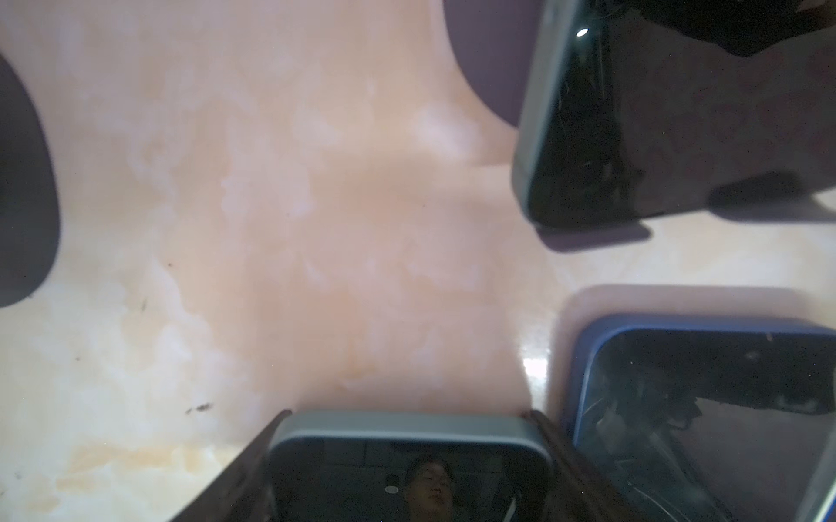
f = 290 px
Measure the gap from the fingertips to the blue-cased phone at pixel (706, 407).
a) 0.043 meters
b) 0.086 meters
b)
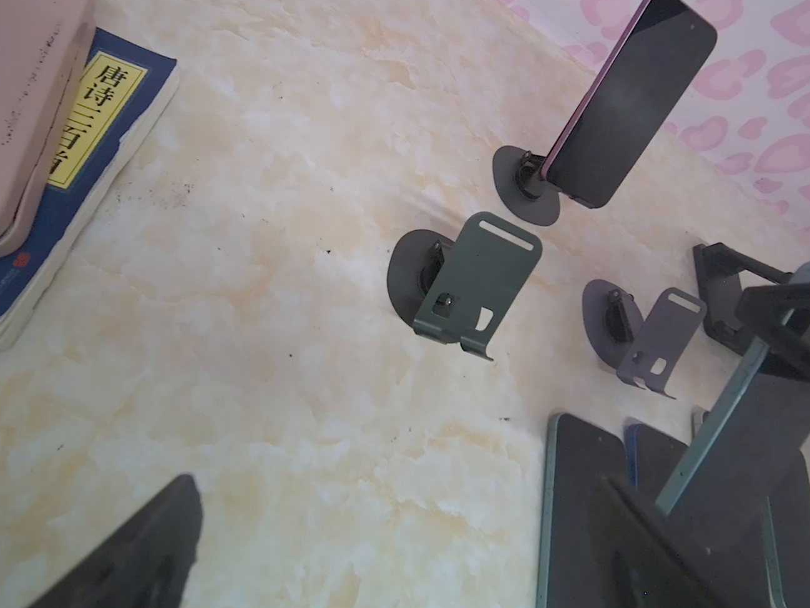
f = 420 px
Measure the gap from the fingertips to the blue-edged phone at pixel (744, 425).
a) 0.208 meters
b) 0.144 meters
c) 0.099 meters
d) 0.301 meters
a)
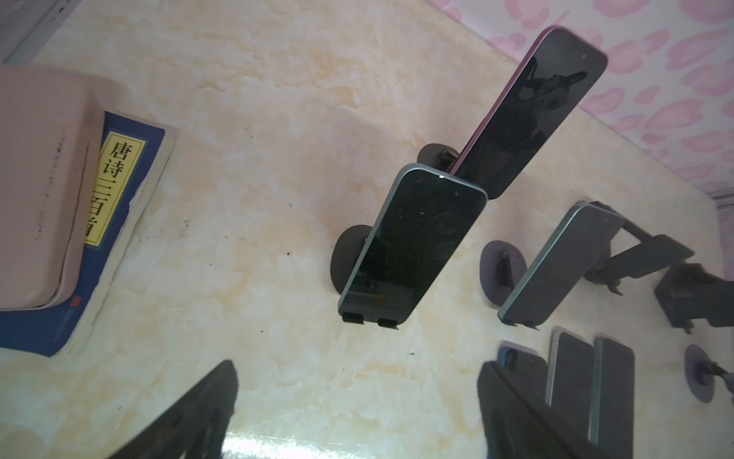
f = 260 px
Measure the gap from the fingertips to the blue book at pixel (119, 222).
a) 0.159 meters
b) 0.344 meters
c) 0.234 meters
c)
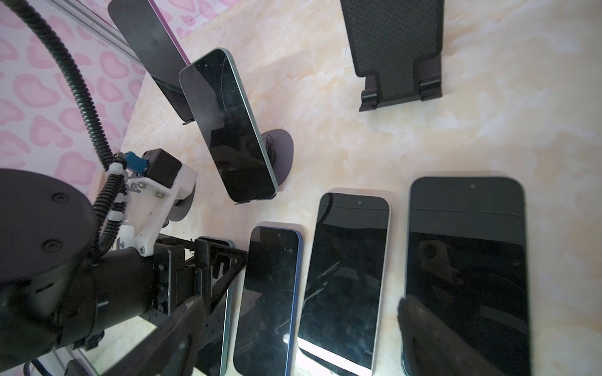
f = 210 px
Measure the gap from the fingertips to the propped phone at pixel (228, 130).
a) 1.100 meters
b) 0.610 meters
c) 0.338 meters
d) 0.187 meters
d)
